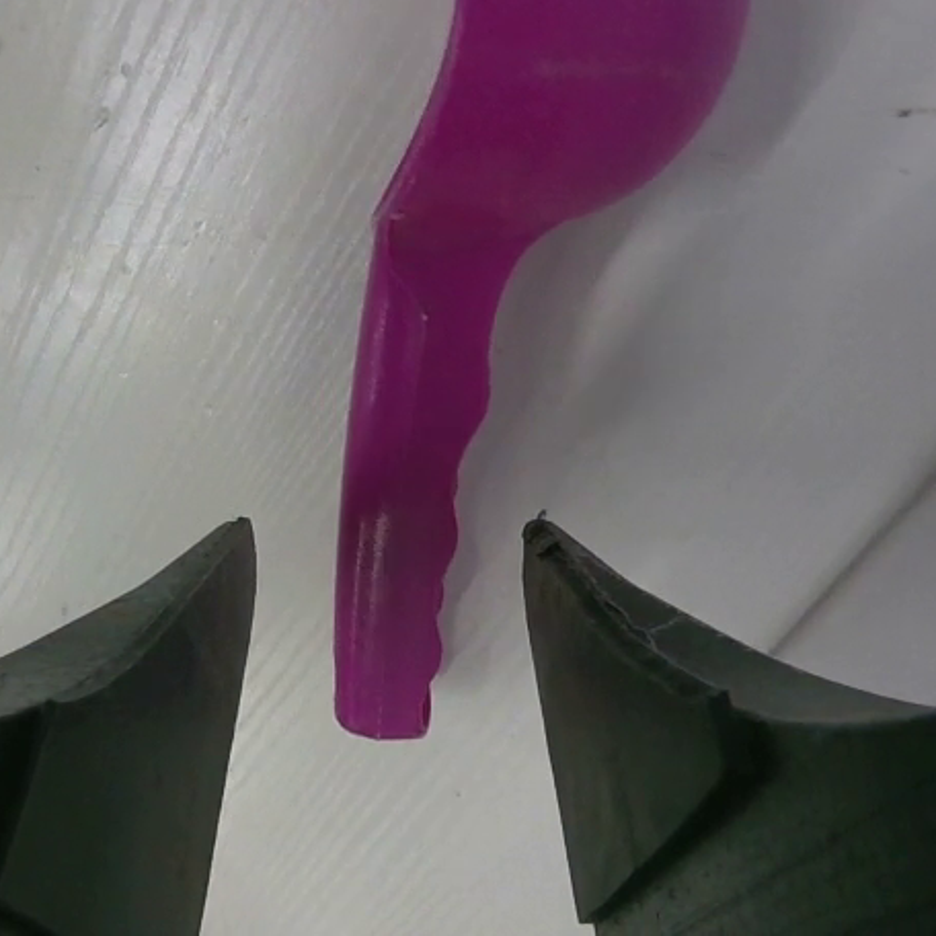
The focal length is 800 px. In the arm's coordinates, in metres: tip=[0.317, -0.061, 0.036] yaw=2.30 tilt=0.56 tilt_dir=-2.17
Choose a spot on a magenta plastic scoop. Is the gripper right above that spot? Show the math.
Magenta plastic scoop: pixel (588, 64)
Where the gripper would land: (388, 536)
Gap right in the image ≈ 0.028 m
Gap up in the image ≈ 0.078 m
Image right, in the arm's axes = (cos(yaw), sin(yaw)) = (cos(2.30), sin(2.30)) = (-0.666, 0.746)
Image up, in the arm's axes = (-sin(yaw), cos(yaw)) = (-0.746, -0.666)
Move = gap right × image right + gap up × image up = 0.028 × (-0.666, 0.746) + 0.078 × (-0.746, -0.666) = (-0.077, -0.031) m
New position = tip + move = (0.317, -0.061) + (-0.077, -0.031) = (0.240, -0.092) m
Length of the move = √((-0.077)² + (-0.031)²) = 0.083 m
Lined up (within 0.02 m)? 0.083 ≥ 0.02, so no
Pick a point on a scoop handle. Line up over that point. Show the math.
Scoop handle: pixel (427, 319)
Where the gripper would land: (388, 536)
Gap right in the image ≈ 0.007 m
Gap up in the image ≈ 0.042 m
Image right, in the arm's axes = (cos(yaw), sin(yaw)) = (cos(2.30), sin(2.30)) = (-0.666, 0.746)
Image up, in the arm's axes = (-sin(yaw), cos(yaw)) = (-0.746, -0.666)
Move = gap right × image right + gap up × image up = 0.007 × (-0.666, 0.746) + 0.042 × (-0.746, -0.666) = (-0.036, -0.023) m
New position = tip + move = (0.317, -0.061) + (-0.036, -0.023) = (0.281, -0.084) m
Length of the move = √((-0.036)² + (-0.023)²) = 0.043 m
Lined up before moving (within 0.02 m)? 0.043 ≥ 0.02, so no
